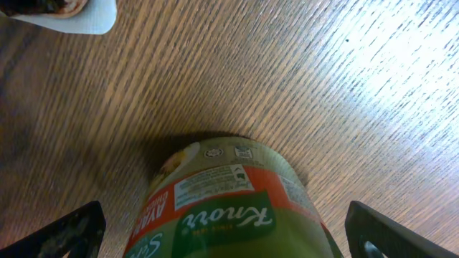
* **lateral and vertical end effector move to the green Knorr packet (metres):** right 0.00 / up 0.03
